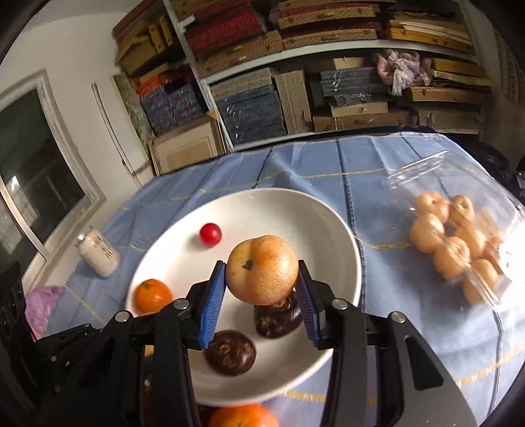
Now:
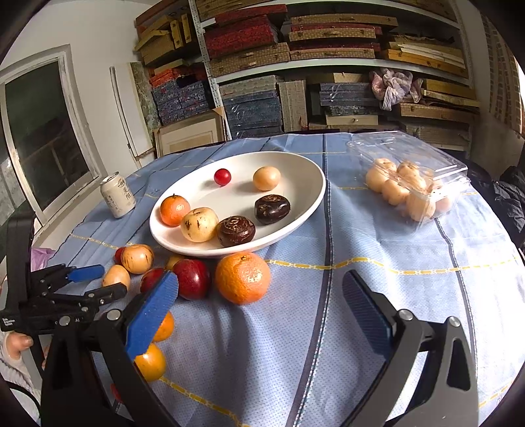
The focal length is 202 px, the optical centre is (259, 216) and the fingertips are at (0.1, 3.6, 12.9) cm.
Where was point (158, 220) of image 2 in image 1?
[135, 307]
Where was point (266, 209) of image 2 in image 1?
[270, 326]
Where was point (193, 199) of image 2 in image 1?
[175, 269]
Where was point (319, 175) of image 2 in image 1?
[347, 239]
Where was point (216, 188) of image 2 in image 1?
[204, 250]
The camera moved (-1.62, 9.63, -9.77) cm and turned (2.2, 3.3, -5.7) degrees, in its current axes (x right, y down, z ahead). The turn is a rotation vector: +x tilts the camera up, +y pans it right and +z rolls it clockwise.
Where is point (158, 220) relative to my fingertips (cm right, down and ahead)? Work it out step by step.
Same point in image 1: (135, 307)
Lens distortion: too large to triangulate
Depth by eye ≈ 26.8 cm
Right of the camera ≈ -14.7 cm
Down from the camera ≈ 0.6 cm
From the fingertips = (right, down, depth) − fingertips = (-14.7, 0.6, 26.8) − (0.1, 3.6, 12.9) = (-14.8, -3.0, 13.9) cm
If I closed now, would that point be between the fingertips? no
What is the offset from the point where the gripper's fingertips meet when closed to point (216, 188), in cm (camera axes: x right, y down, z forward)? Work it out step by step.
Same point in image 1: (204, 250)
Lens distortion: small
Corrected for the turn = (204, 250) rotated by (-2.2, -3.3, 5.7) degrees = (187, 252)
Parallax in y = 252 − 188 = 64 px
Pixels from centre = 252 − 216 = 36 px
Depth = (focal length × move down − pixels from centre × move ahead) / parallax = (202 × 9.63 − 36 × (-9.77)) / 64 = (1945.26 − (-351.72)) / 64 = 2296.98 / 64 = 35.9 cm
Right of the camera ≈ -7.8 cm
Down from the camera ≈ -5.0 cm
From the fingertips = (right, down, depth) − fingertips = (-7.8, -5.0, 35.9) − (0.1, 3.6, 12.9) = (-7.9, -8.6, 23.0) cm
If I closed now, would that point be between the fingertips? no
